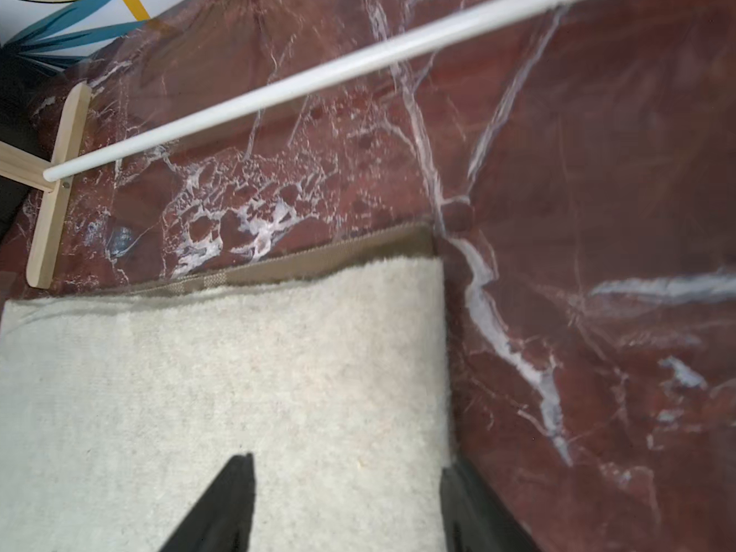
From where the picture was taken, pixel 511,241 is about 204mm away.
Pixel 329,185 lies at roughly 258mm from the camera.
The range from the camera to pixel 454,504 is 94mm.
Pixel 87,271 appears at a camera distance of 352mm.
Of pixel 554,543 and pixel 53,263, the shallower in depth is pixel 554,543.
